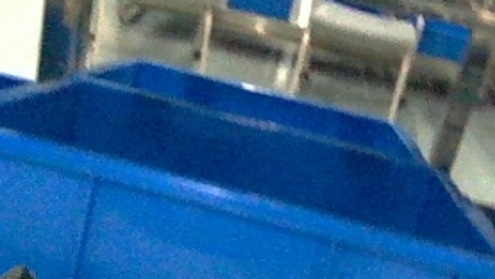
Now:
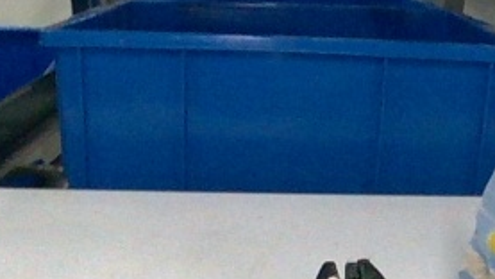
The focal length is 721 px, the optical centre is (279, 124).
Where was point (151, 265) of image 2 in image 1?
out of view
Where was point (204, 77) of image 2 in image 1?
[113, 211]
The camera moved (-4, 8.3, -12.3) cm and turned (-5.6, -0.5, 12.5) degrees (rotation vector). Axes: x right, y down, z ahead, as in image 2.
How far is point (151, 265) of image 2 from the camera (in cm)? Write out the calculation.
In image 1: out of view, so can't triangulate
Estimated depth ≈ 55.4 cm
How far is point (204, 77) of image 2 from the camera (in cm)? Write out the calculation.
In image 1: (113, 211)
Lens distortion: small
Without the rotation = (113, 211) rotated by (5.6, 0.5, -12.5) degrees = (136, 173)
Disparity in y = 173 - 77 = 96 px
Pixels from centre = 173 - 124 = 49 px
Depth = (focal length · move down - pixels from centre · move ahead) / disparity = (721 · 8.3 - 49 · (-12.3)) / 96 = (5984.3 - (-602.7)) / 96 = 6587 / 96 = 68.6 cm
